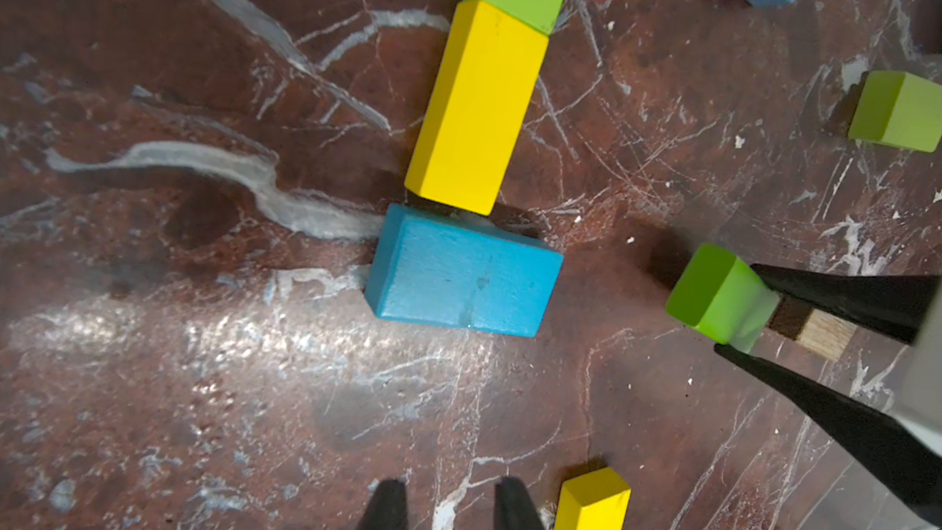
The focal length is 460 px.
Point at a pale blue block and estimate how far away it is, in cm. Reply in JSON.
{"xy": [456, 274], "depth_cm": 13.7}
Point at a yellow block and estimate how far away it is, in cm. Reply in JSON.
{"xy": [492, 56], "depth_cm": 12.3}
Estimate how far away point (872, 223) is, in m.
0.269
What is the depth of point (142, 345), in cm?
11.9
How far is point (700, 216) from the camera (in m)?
0.199
